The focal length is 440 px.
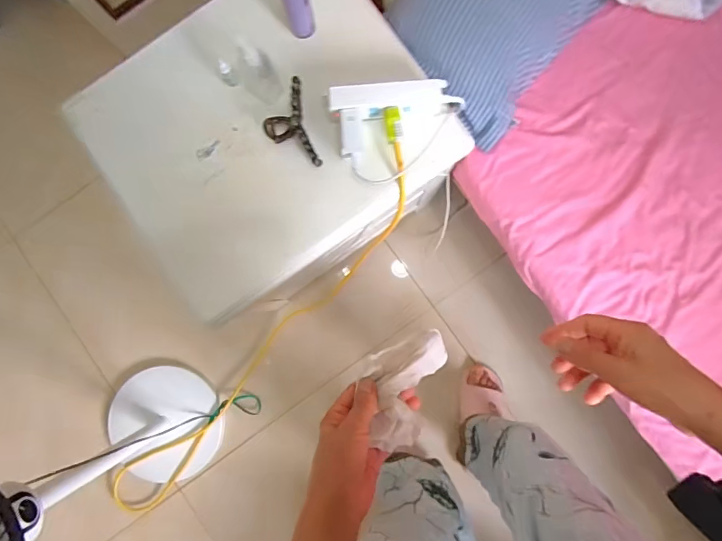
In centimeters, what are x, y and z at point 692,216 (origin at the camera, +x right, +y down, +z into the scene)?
(54.3, -8.8, 72.4)

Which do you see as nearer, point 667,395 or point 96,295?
point 667,395

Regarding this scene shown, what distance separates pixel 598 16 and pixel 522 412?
2.667ft

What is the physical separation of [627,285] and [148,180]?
2.465ft

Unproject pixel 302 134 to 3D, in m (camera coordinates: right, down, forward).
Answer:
(-0.080, -0.186, 0.603)

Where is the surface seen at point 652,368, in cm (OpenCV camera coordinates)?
(22.8, 7.7, 34.5)

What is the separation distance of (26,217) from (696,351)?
1429mm

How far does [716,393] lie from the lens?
12.62 inches

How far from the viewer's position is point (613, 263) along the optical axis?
2.352ft

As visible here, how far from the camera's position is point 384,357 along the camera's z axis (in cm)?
44.3

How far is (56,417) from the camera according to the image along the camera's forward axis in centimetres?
100.9

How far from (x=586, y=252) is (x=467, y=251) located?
35.3cm

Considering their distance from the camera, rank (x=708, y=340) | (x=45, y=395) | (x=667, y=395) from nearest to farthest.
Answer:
(x=667, y=395)
(x=708, y=340)
(x=45, y=395)

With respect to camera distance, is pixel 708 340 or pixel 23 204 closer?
pixel 708 340

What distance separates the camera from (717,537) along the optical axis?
11.53 inches

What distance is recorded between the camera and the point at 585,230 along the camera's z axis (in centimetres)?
72.2

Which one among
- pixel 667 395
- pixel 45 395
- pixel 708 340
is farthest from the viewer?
pixel 45 395

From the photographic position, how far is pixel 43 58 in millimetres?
1153

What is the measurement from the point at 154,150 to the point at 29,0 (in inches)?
34.84

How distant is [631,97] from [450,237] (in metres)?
0.444

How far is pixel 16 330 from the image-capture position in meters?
1.097

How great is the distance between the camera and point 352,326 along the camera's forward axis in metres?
1.113

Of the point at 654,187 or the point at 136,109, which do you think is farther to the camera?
the point at 654,187
